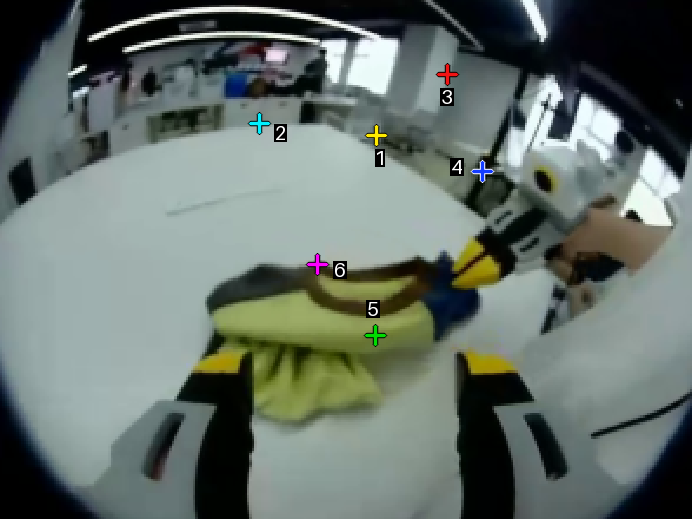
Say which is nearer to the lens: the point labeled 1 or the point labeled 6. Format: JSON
{"result": "point labeled 6"}
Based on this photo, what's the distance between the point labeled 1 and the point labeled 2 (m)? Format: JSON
{"result_m": 1.22}
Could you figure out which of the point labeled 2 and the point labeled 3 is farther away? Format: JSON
{"result": "point labeled 3"}
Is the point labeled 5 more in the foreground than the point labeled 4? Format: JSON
{"result": true}
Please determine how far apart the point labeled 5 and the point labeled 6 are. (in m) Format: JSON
{"result_m": 0.12}
